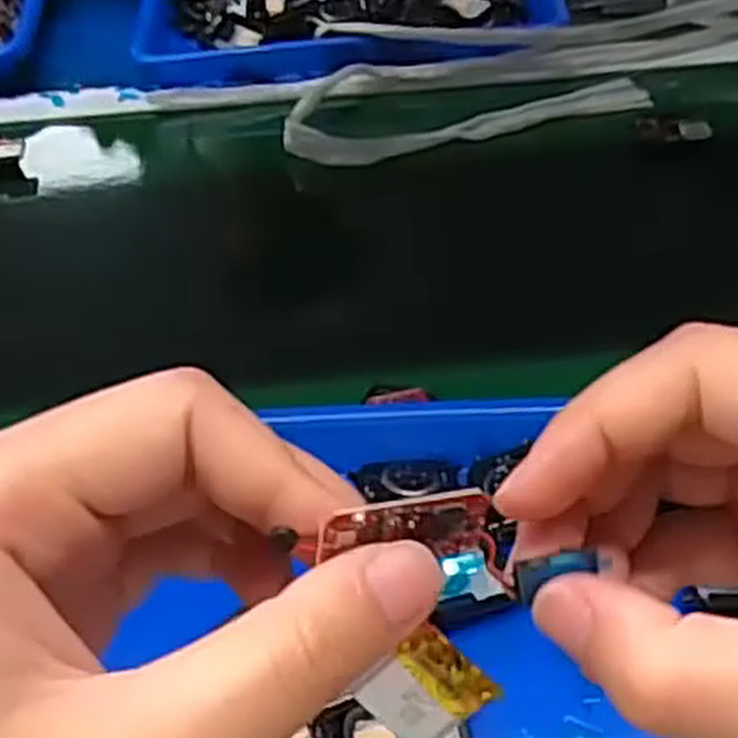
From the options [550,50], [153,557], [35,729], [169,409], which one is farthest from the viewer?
[550,50]

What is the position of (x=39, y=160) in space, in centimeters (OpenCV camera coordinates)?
(-40.4, -25.6, 126.3)

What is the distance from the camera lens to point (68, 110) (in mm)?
755

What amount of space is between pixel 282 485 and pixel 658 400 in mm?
64

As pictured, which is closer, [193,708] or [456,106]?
[193,708]

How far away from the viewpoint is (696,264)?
2.001 meters

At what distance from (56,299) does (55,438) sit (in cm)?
180.8

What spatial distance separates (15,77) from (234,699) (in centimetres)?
72.7

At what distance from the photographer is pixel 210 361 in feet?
6.610

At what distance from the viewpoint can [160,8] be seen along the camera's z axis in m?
0.826

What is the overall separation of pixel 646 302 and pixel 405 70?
56.38 inches

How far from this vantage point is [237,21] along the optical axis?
0.778 meters

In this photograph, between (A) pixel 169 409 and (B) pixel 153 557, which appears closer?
(A) pixel 169 409

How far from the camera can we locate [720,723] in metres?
0.148

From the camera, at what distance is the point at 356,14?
2.430 feet

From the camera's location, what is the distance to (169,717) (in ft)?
0.440

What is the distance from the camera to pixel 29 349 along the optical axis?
6.141 feet

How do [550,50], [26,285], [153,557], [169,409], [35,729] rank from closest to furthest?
[35,729], [169,409], [153,557], [550,50], [26,285]

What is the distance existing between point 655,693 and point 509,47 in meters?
0.635

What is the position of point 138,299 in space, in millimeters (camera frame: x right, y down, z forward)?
(-432, -129, 1902)

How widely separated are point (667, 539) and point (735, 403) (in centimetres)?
4.8

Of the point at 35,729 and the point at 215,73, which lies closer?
the point at 35,729

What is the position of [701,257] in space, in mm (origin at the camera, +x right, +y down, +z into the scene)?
(678, -228, 1991)
